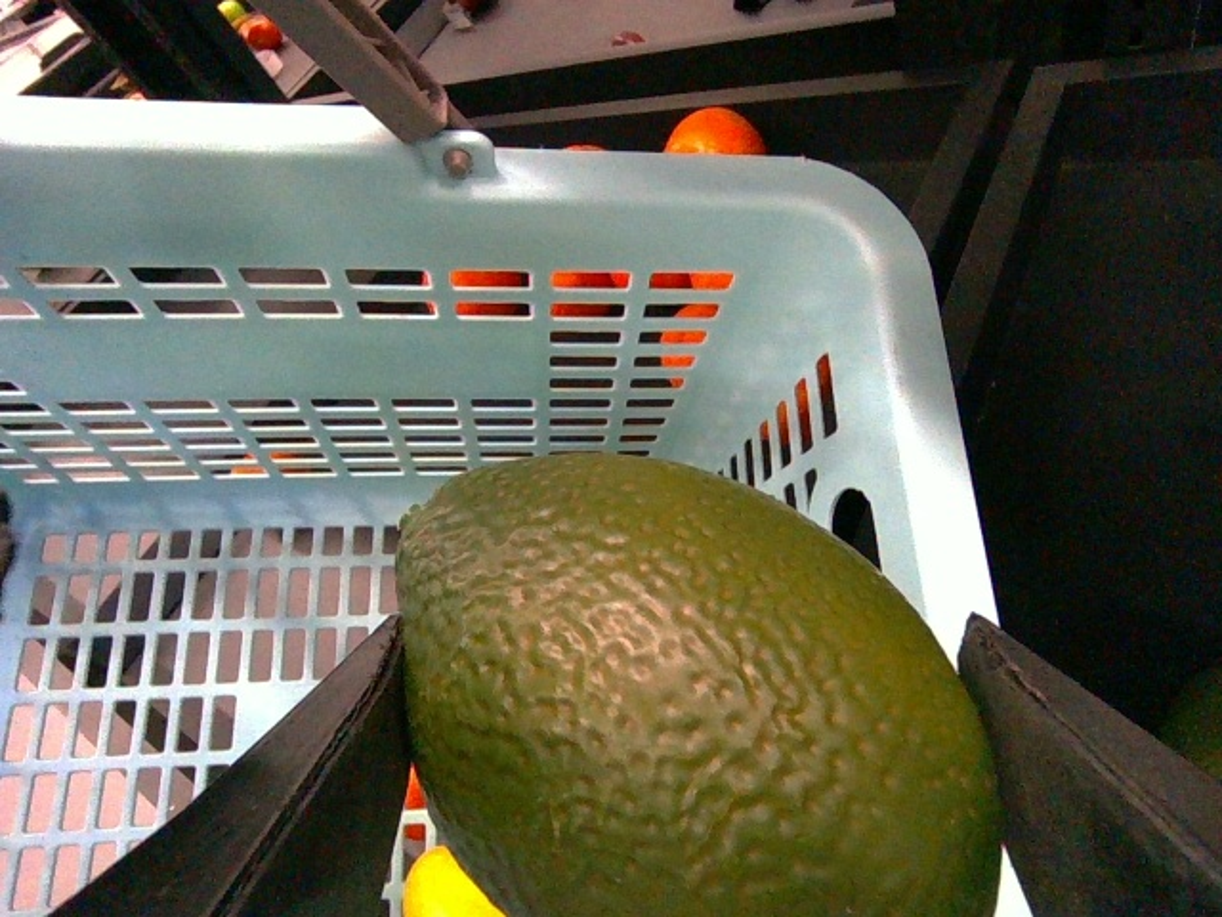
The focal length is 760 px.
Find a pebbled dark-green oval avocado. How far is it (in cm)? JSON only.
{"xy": [688, 690], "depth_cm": 7.0}
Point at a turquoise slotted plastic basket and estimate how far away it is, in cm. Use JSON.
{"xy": [575, 213], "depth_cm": 18.7}
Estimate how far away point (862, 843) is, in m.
0.066
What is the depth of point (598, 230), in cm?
19.2
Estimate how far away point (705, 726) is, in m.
0.069
